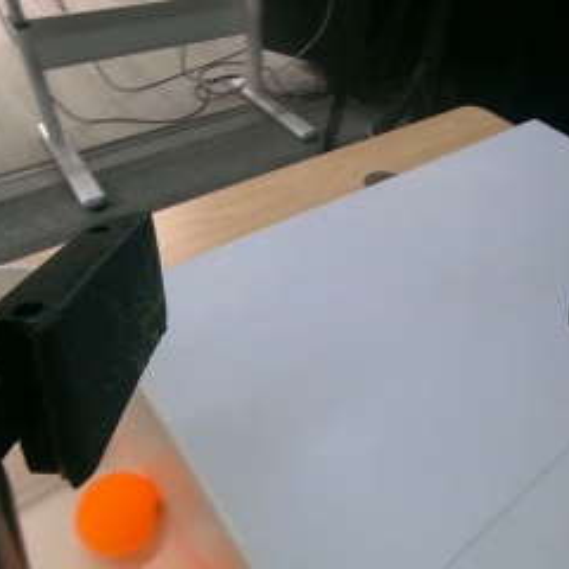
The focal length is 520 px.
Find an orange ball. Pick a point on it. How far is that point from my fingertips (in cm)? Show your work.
Where the fingertips would meet: at (358, 262), depth ≈ 10.8 cm
Orange ball: at (117, 513), depth ≈ 27.1 cm
Forward = object depth - fingertip depth = 27.1 - 10.8 = 16.3 cm
Right of the fingertips ≈ -12.1 cm
Down from the fingertips ≈ 12.6 cm
Total distance = √(forward² + right² + down²) = √(16.3² + (-12.1)² + 12.6²) = 23.9 cm
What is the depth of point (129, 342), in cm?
8.7
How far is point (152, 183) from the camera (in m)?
1.67
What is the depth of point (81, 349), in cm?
7.3
